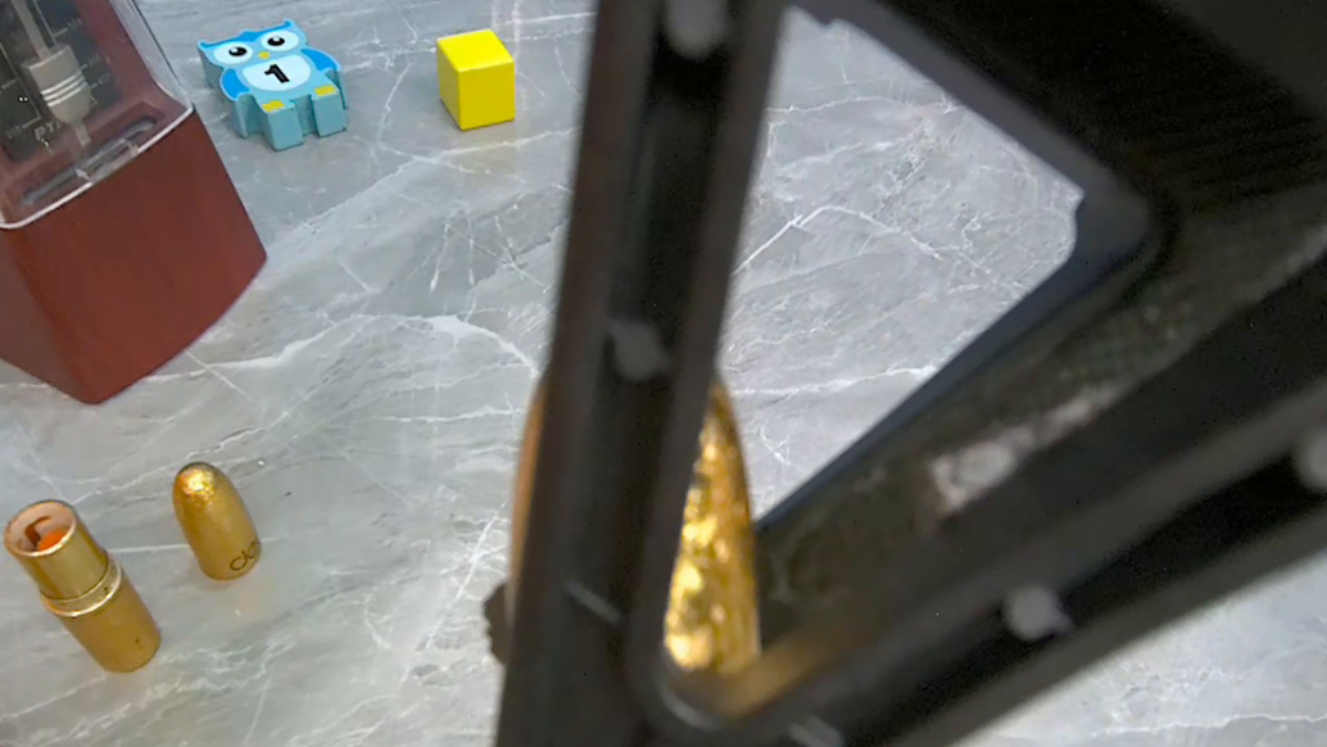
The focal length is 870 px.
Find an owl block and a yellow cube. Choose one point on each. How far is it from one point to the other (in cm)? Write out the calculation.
Owl block: pixel (276, 82), depth ≈ 40.0 cm
Yellow cube: pixel (474, 60), depth ≈ 40.8 cm
Difference across the image ≈ 9.1 cm
Depth difference = 40.8 - 40.0 = 0.8 cm
Total distance = sqrt(difference across the image^2 + depth difference^2) = sqrt(9.1^2 + 0.8^2) = 9.1 cm
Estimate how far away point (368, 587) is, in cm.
27.9
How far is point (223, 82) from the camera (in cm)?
39.8
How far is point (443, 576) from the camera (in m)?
0.284
